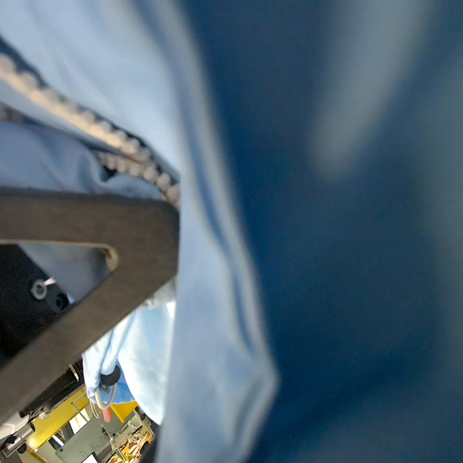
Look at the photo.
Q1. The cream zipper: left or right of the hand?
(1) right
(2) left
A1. 2

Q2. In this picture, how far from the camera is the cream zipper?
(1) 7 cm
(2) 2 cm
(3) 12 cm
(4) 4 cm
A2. 1

